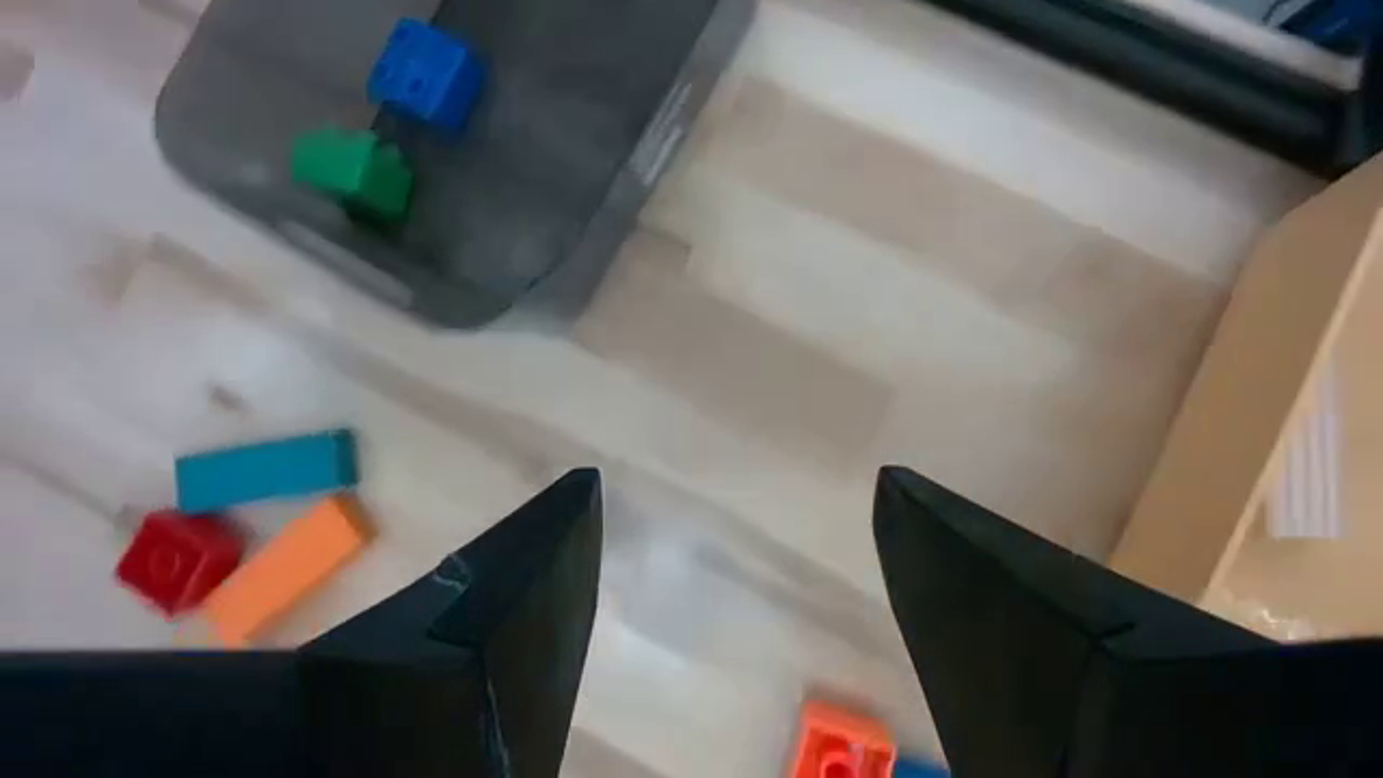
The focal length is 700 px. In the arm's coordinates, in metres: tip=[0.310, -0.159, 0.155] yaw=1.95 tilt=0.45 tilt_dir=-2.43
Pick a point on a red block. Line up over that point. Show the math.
Red block: at (180, 560)
Spot straight below the gripper: (784, 460)
Gap right in the image ≈ -0.238 m
Gap up in the image ≈ -0.041 m
Image right, in the arm's axes = (cos(yaw), sin(yaw)) = (cos(1.95), sin(1.95)) = (-0.370, 0.929)
Image up, in the arm's axes = (-sin(yaw), cos(yaw)) = (-0.929, -0.370)
Move = gap right · image right + gap up · image up = -0.238 · (-0.370, 0.929) + (-0.041) · (-0.929, -0.370) = (0.126, -0.206) m
Goal = tip + move = (0.310, -0.159) + (0.126, -0.206) = (0.436, -0.365) m
Distance to move = √(0.126² + (-0.206)²) = 0.241 m
Lined up before moving (within 0.02 m)? 0.241 ≥ 0.02, so no
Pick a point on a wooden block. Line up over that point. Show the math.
Wooden block: at (318, 541)
Spot straight below the gripper: (784, 460)
Gap right in the image ≈ -0.184 m
Gap up in the image ≈ -0.033 m
Image right, in the arm's axes = (cos(yaw), sin(yaw)) = (cos(1.95), sin(1.95)) = (-0.370, 0.929)
Image up, in the arm's axes = (-sin(yaw), cos(yaw)) = (-0.929, -0.370)
Move = gap right · image right + gap up · image up = -0.184 · (-0.370, 0.929) + (-0.033) · (-0.929, -0.370) = (0.099, -0.159) m
Goal = tip + move = (0.310, -0.159) + (0.099, -0.159) = (0.409, -0.318) m
Distance to move = √(0.099² + (-0.159)²) = 0.187 m
Lined up before moving (within 0.02 m)? 0.187 ≥ 0.02, so no
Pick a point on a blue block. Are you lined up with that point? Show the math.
Blue block: at (299, 465)
Spot straight below the gripper: (784, 460)
Gap right in the image ≈ -0.194 m
Gap up in the image ≈ -0.003 m
Image right, in the arm's axes = (cos(yaw), sin(yaw)) = (cos(1.95), sin(1.95)) = (-0.370, 0.929)
Image up, in the arm's axes = (-sin(yaw), cos(yaw)) = (-0.929, -0.370)
Move = gap right · image right + gap up · image up = -0.194 · (-0.370, 0.929) + (-0.003) · (-0.929, -0.370) = (0.075, -0.179) m
Goal = tip + move = (0.310, -0.159) + (0.075, -0.179) = (0.385, -0.338) m
Distance to move = √(0.075² + (-0.179)²) = 0.194 m
Lined up (within 0.02 m)? 0.194 ≥ 0.02, so no
